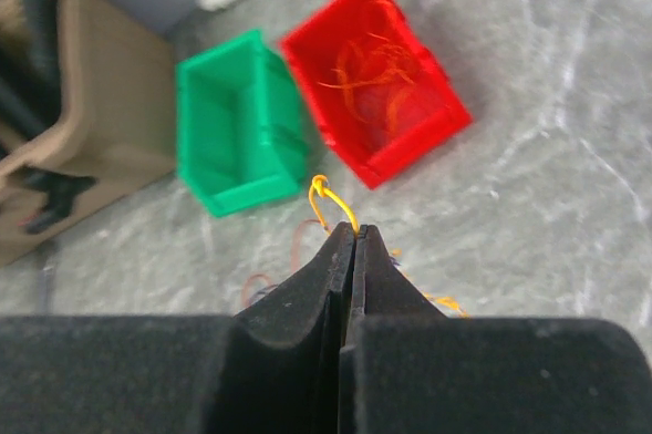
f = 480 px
[request] right or left: where does the green bin located at (240,114) have to go to get to the red bin located at (387,109)?
[reply] right
[request] Does the red bin located at (387,109) have a width larger than 8in? (yes/no)
[reply] no
